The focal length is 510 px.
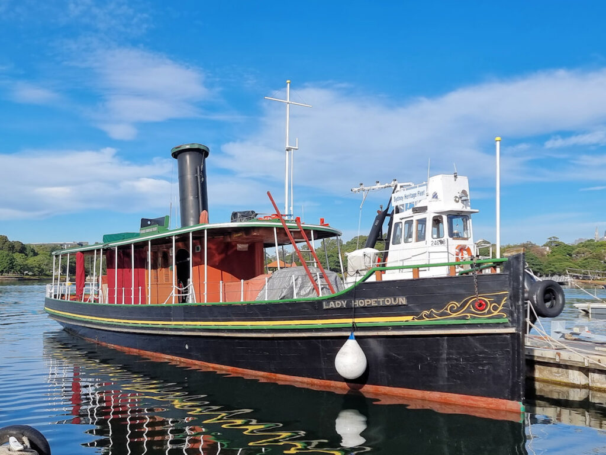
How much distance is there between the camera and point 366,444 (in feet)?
25.0

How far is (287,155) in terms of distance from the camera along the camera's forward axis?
13.8m

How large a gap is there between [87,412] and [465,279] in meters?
7.37

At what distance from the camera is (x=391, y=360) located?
962 cm

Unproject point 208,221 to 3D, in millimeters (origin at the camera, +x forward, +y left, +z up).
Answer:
(13828, 2578, 153)

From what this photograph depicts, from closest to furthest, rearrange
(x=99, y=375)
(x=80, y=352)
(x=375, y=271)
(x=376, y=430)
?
(x=376, y=430) < (x=375, y=271) < (x=99, y=375) < (x=80, y=352)

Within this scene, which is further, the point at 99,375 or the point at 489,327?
the point at 99,375

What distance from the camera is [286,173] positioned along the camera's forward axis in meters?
13.8

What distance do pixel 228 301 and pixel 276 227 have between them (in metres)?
2.28

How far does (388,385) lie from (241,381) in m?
3.49

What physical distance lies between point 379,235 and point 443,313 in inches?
382

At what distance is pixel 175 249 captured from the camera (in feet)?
48.7

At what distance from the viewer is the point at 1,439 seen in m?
5.31

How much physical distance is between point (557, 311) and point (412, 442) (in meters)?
4.02

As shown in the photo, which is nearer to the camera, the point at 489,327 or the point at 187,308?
the point at 489,327

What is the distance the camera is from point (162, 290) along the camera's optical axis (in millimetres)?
15758

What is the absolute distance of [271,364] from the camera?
36.9 ft

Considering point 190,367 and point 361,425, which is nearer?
point 361,425

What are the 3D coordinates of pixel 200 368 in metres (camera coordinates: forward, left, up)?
(12.91, 2.59, -3.56)

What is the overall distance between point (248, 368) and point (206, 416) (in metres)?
2.72

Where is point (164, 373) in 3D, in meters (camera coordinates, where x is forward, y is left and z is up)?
(12.72, 3.45, -3.64)

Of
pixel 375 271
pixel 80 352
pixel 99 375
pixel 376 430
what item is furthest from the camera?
pixel 80 352

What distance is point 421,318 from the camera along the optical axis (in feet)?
30.3
